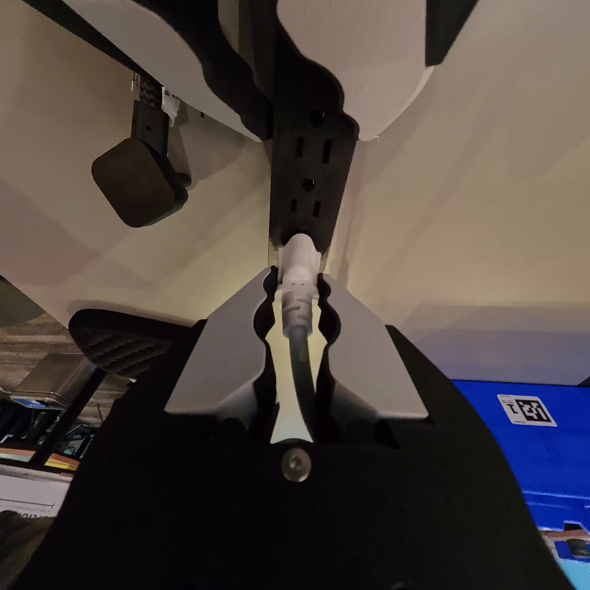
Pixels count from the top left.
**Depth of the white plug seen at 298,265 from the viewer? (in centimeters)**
12.7 cm

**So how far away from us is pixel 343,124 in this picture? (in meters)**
0.107 m

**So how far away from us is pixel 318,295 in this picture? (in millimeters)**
123 mm

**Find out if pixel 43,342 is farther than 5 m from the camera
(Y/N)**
N

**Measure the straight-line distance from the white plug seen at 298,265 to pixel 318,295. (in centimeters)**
1.9 cm

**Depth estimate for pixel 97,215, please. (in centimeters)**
17.9 cm

